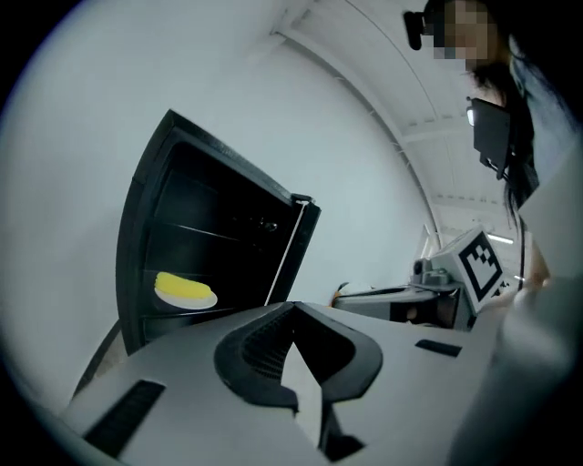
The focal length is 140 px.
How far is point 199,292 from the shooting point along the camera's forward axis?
0.34m

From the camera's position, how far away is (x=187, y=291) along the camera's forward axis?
31.4 centimetres

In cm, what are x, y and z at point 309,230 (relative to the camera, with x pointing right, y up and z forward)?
(4.7, 0.3, 40.3)

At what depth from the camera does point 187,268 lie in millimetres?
456

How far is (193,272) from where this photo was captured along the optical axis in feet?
1.56

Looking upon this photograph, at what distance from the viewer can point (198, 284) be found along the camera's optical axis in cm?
35.3

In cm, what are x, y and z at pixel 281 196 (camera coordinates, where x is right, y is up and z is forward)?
(-3.1, 9.5, 35.8)

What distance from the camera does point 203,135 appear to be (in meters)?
0.18

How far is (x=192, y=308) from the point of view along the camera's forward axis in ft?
0.99

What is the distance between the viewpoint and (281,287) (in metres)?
0.41

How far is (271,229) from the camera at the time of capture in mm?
426
